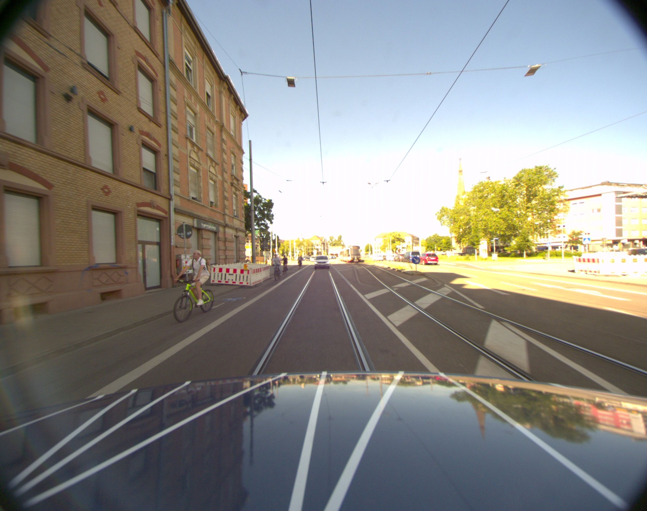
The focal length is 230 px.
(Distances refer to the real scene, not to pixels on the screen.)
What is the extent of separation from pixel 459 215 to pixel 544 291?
189ft

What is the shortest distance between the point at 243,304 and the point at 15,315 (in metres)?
5.68

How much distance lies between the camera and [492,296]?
8.21m

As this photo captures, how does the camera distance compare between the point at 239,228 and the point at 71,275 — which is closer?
the point at 71,275

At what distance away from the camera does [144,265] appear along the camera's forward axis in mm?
10122

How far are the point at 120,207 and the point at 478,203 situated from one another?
67107mm

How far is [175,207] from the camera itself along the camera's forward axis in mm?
11741

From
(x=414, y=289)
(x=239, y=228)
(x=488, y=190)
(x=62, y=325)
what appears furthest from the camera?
(x=488, y=190)

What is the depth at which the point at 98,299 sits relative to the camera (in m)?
7.79

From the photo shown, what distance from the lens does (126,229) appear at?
350 inches

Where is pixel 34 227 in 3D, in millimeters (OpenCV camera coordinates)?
(-7882, -822, 6163)

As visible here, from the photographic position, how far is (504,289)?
982 cm

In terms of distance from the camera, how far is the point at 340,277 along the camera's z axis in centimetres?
1664

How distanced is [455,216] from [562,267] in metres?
45.0

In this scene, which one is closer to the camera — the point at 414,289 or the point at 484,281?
the point at 414,289

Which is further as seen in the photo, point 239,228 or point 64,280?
point 239,228

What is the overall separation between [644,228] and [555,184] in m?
39.0

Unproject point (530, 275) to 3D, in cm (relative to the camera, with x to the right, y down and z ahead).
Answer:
(1479, 122, 1631)

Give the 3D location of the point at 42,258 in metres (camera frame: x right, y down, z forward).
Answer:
(-7.77, 0.00, 6.25)

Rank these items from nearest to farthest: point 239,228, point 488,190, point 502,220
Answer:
point 239,228
point 502,220
point 488,190

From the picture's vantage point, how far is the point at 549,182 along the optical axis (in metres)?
44.3

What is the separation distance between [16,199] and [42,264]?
5.69 ft

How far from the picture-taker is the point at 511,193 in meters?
45.4
